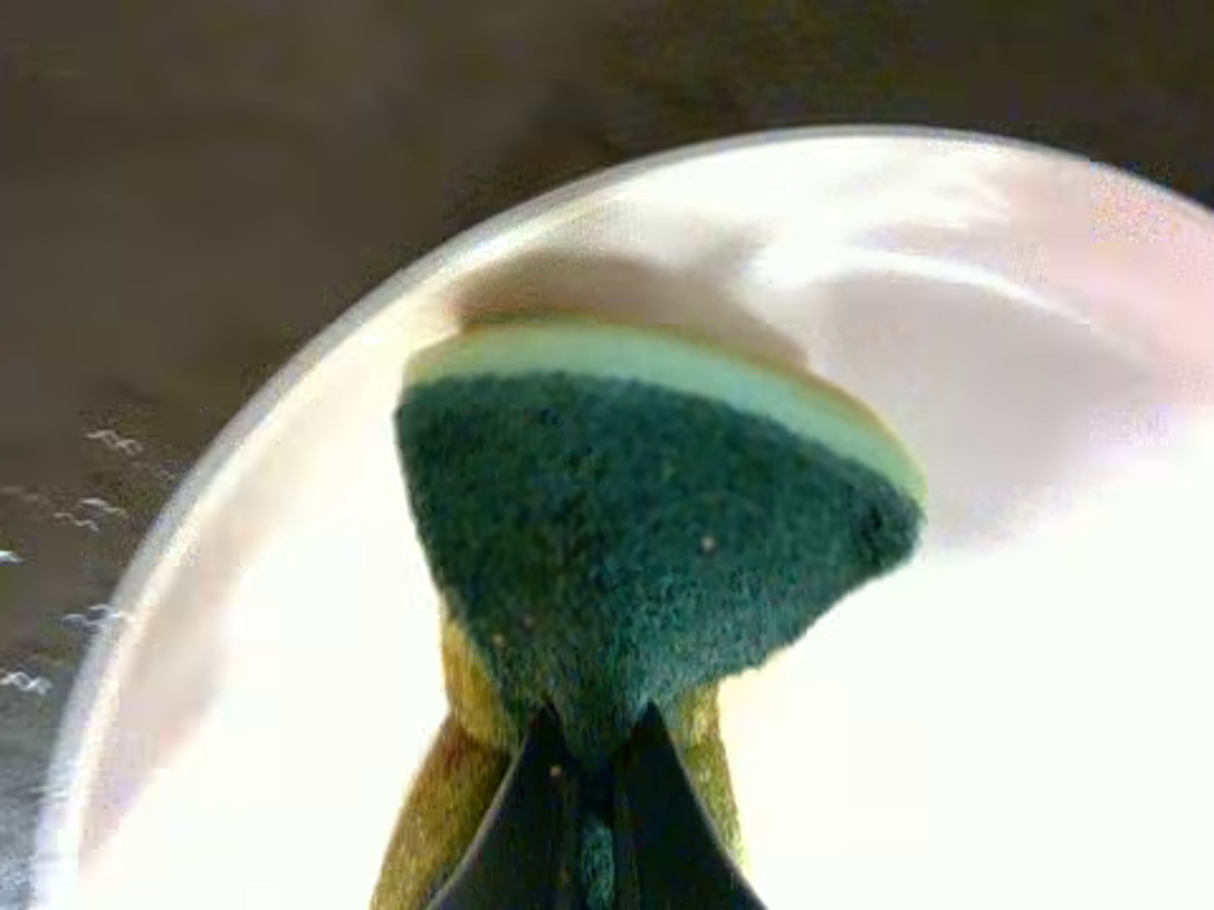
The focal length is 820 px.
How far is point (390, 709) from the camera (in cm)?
10.8
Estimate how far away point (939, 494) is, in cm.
11.4
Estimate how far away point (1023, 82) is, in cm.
11.4
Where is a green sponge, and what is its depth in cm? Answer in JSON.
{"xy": [663, 494], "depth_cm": 9.4}
